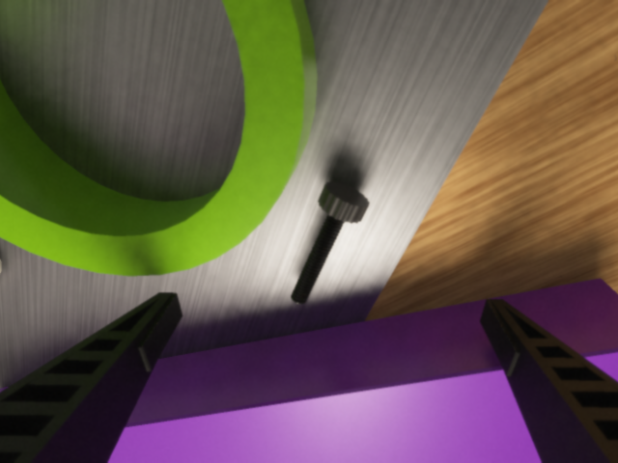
distance camera to the bolt at column 342, row 208 - 9 centimeters
distance camera to the spot at column 72, row 207 - 10 centimeters
distance camera to the spot at column 444, row 311 - 12 centimeters
distance camera to the spot at column 233, row 73 - 10 centimeters
distance camera to the spot at column 312, row 145 - 10 centimeters
distance camera to the spot at column 357, row 17 - 8 centimeters
the spot at column 452, row 63 camera distance - 9 centimeters
